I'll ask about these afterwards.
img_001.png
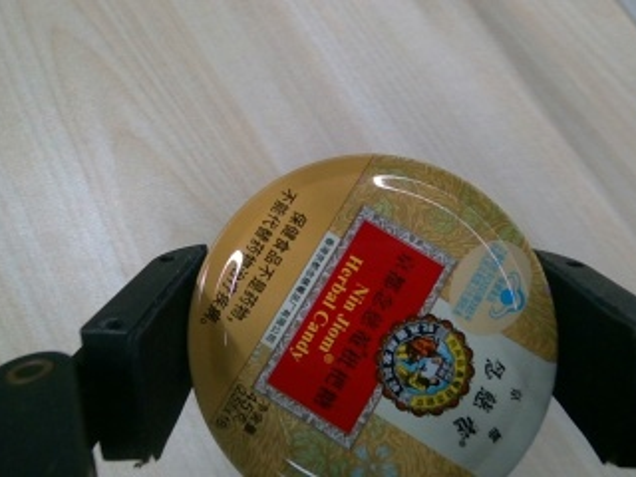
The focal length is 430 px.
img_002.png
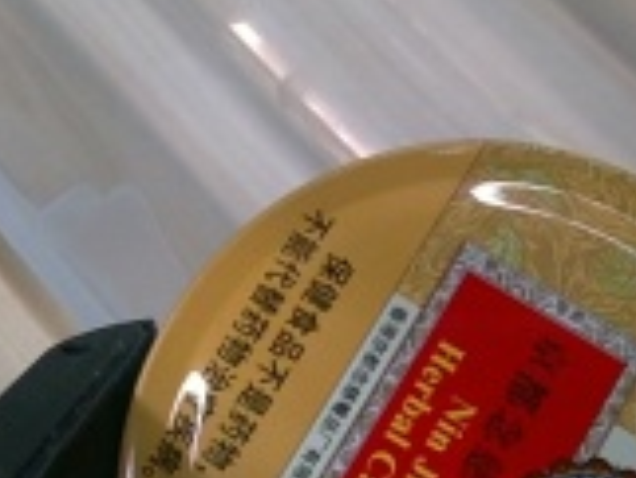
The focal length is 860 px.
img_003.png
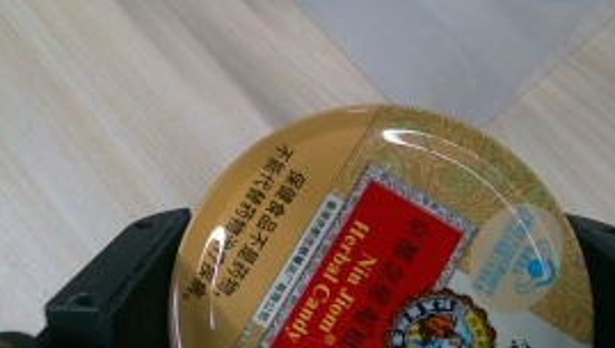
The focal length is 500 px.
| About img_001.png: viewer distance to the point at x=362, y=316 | 7.6 centimetres |
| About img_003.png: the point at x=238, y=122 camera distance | 20.6 centimetres |
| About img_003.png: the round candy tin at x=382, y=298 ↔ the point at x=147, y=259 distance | 3.7 centimetres |
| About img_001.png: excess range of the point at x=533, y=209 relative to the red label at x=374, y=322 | 5.8 centimetres |
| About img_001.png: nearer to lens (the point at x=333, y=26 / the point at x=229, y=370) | the point at x=229, y=370 |
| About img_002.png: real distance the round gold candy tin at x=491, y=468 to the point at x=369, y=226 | 2.5 centimetres |
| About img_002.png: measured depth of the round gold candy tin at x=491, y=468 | 7.4 centimetres |
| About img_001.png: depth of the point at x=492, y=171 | 13.6 centimetres |
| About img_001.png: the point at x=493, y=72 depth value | 14.2 centimetres |
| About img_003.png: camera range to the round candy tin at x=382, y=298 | 7.5 centimetres |
